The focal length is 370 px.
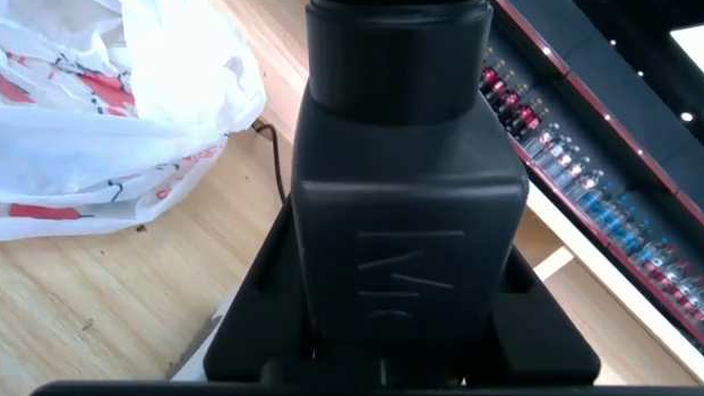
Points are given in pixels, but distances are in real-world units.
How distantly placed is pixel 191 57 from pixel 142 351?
25.2 centimetres

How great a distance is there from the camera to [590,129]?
1.924m

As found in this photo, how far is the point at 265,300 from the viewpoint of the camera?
77 mm

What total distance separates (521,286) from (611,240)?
2263 millimetres

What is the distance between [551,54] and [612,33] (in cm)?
57.3

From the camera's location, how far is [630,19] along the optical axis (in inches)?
77.74

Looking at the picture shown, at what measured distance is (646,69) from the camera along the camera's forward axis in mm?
2008

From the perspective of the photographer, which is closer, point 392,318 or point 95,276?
point 392,318

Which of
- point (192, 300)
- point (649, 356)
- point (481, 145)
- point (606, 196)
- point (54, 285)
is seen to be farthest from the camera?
point (606, 196)

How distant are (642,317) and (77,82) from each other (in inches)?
22.57

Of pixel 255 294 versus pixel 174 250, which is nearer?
pixel 255 294

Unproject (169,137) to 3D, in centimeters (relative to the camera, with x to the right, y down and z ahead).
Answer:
(-10.7, -3.5, 21.6)

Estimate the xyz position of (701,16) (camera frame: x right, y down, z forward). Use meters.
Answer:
(1.822, -0.950, 1.922)

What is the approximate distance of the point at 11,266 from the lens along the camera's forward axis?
5.75 inches

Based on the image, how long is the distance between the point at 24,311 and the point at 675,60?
2749 millimetres

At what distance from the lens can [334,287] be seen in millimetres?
67

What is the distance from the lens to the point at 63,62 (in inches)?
10.59

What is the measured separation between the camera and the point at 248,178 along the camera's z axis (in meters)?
0.348

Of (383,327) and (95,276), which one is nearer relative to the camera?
(383,327)

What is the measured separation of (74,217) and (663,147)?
2.586 m

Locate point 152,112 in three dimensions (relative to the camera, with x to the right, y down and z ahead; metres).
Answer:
(-0.157, -0.067, 0.289)

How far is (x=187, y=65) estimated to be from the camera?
315mm

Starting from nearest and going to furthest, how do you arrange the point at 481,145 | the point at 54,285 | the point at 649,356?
the point at 481,145, the point at 54,285, the point at 649,356
